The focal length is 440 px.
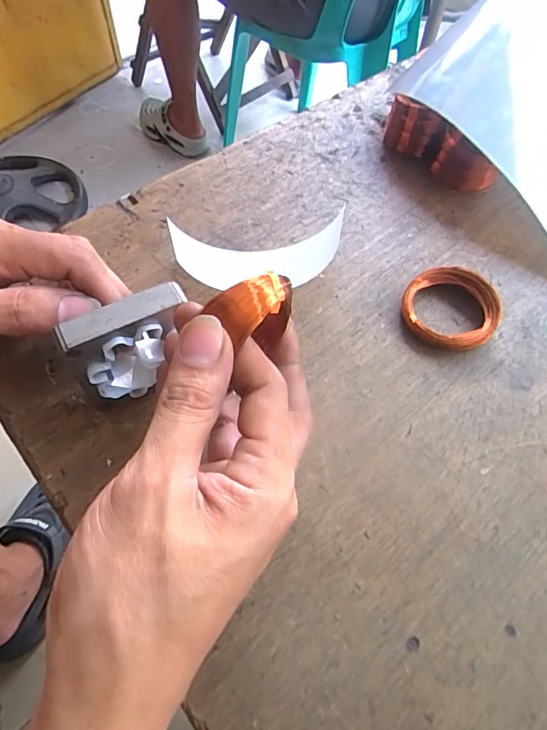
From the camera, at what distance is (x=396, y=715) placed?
0.174 metres

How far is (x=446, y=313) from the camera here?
278 millimetres

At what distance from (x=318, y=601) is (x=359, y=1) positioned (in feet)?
3.613

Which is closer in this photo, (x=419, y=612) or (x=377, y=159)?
(x=419, y=612)

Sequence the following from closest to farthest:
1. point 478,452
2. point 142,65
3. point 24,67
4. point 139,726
point 139,726, point 478,452, point 24,67, point 142,65

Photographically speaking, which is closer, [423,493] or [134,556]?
[134,556]

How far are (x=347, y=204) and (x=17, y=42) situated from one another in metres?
1.537

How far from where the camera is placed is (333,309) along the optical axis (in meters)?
0.277

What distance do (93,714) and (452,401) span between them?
0.208m

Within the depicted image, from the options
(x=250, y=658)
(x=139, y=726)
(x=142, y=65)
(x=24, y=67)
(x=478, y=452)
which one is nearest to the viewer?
(x=139, y=726)

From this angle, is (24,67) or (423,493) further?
(24,67)

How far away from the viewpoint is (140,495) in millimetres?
136

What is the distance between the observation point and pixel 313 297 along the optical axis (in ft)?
0.921

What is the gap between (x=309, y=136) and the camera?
14.62 inches

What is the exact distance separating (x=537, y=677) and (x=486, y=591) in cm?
3.4

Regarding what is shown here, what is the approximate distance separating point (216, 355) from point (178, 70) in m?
1.437

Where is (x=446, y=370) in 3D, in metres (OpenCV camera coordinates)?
(0.100, 0.003, 0.256)

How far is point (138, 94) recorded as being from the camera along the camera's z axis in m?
1.577

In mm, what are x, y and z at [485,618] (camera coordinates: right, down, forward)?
(91, 109, 192)

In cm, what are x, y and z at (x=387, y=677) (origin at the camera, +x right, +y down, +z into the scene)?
(4.6, 12.7, 18.0)

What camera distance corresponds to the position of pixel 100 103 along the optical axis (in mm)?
1557

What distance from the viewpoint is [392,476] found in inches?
8.83

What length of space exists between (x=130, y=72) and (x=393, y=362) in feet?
5.988
